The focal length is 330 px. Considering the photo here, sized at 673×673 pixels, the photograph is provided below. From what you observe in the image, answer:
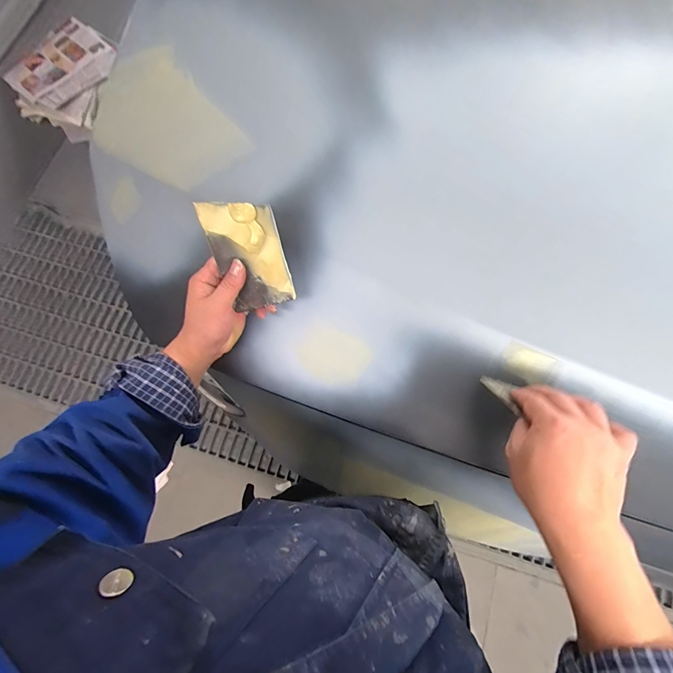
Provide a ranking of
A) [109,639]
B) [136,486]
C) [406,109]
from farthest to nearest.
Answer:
1. [406,109]
2. [136,486]
3. [109,639]

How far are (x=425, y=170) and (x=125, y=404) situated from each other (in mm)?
458

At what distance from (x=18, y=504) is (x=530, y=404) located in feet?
1.450

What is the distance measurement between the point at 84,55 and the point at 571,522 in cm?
174.9

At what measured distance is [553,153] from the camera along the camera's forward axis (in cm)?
45.4

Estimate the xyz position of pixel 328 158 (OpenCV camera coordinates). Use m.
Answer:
(-0.010, -0.219, 0.408)

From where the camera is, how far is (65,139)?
135.0 cm

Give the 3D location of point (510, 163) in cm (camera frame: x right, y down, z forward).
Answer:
(24.2, -24.0, 45.9)

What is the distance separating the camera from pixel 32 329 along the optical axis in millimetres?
1334

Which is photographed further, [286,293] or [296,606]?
[286,293]

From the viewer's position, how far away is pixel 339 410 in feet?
1.328

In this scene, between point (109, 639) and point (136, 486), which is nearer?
point (109, 639)

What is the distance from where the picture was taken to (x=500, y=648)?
1.077 m

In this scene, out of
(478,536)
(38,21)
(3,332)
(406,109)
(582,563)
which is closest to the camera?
(582,563)

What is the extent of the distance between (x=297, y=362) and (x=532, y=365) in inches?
10.44

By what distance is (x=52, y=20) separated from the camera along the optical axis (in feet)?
3.505

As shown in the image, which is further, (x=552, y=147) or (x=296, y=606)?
(x=552, y=147)

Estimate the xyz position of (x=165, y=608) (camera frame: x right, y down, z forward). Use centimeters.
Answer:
(-8.3, 13.1, 15.9)

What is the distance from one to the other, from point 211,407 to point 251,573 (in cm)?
122.3

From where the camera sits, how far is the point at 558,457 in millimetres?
258

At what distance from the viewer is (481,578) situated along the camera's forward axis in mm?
1182

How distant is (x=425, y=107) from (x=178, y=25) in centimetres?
38.0

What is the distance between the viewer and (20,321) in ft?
4.280
